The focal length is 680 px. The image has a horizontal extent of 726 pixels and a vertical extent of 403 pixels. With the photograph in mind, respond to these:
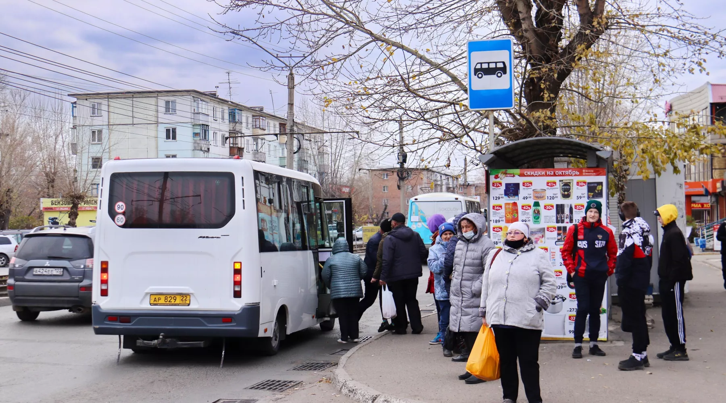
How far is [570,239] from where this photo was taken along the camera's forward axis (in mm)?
8242

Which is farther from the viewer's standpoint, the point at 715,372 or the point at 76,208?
the point at 76,208

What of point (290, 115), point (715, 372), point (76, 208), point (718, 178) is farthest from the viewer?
point (718, 178)

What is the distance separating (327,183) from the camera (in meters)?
52.0

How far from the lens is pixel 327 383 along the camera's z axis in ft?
25.7

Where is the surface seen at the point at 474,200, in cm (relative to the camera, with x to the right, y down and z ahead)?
(640, -8, 3922)

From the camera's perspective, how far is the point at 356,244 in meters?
54.7

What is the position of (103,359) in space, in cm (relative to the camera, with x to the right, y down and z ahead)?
(-353, 216, 930)

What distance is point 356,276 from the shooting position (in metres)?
10.4

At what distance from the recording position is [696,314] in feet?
40.1

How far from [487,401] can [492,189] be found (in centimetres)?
359

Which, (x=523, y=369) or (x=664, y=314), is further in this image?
(x=664, y=314)

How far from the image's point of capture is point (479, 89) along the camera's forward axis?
8.18 metres

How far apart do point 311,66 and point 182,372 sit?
5.88m

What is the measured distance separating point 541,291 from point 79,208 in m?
53.0

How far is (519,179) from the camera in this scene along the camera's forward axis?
9.16 meters

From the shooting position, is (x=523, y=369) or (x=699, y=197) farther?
(x=699, y=197)

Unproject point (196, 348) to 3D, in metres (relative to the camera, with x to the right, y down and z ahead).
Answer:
(-2.50, 2.21, 10.25)

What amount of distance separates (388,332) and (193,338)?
3418 millimetres

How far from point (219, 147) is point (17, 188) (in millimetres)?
22196

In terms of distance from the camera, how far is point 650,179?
44.0 ft

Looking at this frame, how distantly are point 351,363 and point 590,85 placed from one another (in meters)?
7.48

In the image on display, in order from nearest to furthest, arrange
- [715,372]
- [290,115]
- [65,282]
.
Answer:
1. [715,372]
2. [65,282]
3. [290,115]
